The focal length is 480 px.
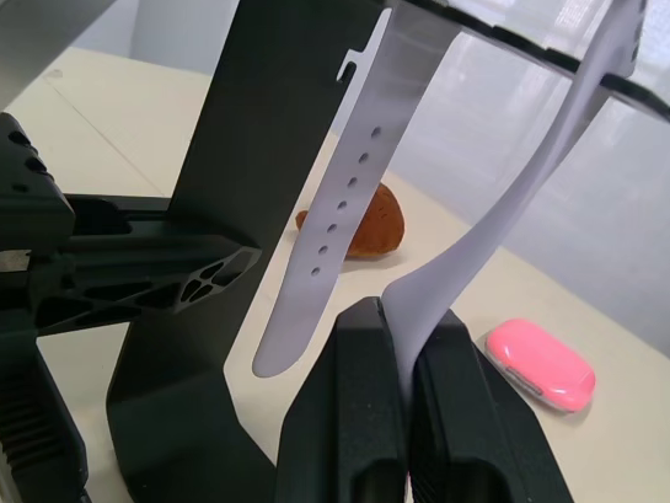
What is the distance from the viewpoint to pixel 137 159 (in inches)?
15.93

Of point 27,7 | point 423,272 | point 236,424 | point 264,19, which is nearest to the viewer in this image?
point 27,7

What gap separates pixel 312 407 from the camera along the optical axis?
6.4 cm

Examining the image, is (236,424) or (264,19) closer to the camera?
(264,19)

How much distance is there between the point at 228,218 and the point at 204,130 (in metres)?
0.031

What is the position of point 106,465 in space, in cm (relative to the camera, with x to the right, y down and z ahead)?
(-8.3, 7.8, 17.5)

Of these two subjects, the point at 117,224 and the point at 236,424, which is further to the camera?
the point at 236,424

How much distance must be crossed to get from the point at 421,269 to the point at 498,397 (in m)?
0.024

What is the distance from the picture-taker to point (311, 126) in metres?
0.141

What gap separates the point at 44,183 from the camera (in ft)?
0.312

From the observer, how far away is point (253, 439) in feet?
0.681

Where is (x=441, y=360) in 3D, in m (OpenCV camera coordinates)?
(0.015, 0.015, 0.067)

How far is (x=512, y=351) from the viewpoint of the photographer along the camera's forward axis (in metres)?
0.343

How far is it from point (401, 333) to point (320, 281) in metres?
0.054

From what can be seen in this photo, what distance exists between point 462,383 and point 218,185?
3.64 inches

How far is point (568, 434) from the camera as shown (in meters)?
0.309

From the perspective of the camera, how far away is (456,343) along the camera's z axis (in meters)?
0.071
